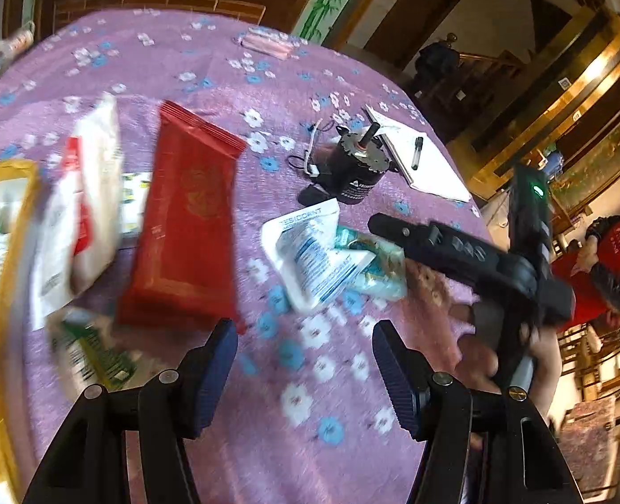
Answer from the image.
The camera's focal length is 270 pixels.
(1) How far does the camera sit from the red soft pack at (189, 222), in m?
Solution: ~0.15 m
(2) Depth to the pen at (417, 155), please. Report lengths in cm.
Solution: ~41 cm
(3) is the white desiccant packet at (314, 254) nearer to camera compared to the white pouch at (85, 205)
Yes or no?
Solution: no
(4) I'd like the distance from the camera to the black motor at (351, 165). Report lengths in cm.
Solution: ~24 cm
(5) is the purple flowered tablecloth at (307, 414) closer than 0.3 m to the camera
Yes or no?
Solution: yes
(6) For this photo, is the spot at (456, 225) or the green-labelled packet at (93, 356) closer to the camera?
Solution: the green-labelled packet at (93, 356)
